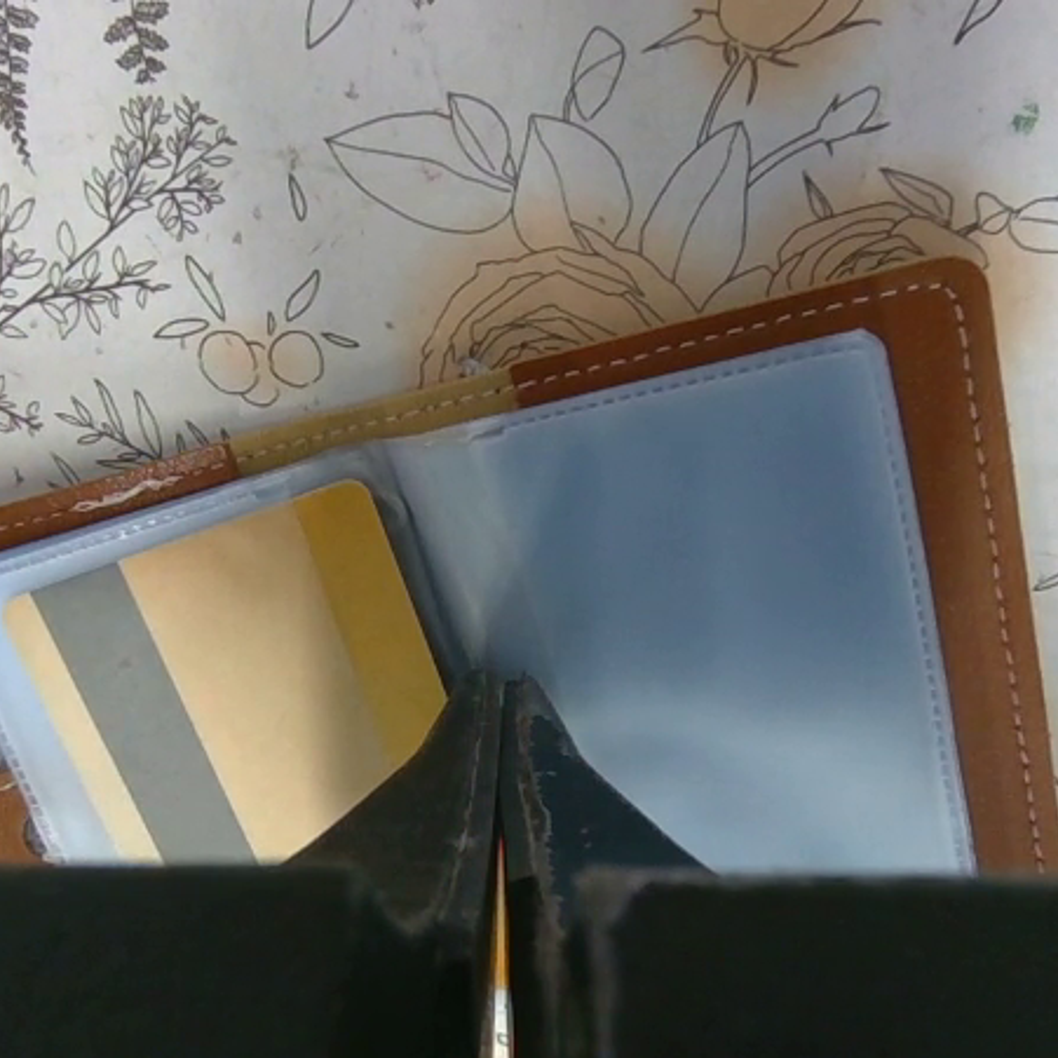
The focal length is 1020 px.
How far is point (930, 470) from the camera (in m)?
0.123
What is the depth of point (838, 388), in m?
0.119
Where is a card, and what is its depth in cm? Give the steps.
Location: (226, 655)
Endpoints: (69, 757), (420, 629)
Size in pixels = sqrt((420 - 69)^2 + (757 - 629)^2) = 374 px
True size ≈ 5.4 cm
Distance from the camera = focal length * true size / size in pixels = 1020 * 5.4 / 374 = 14.7 cm
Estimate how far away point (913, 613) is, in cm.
12.8
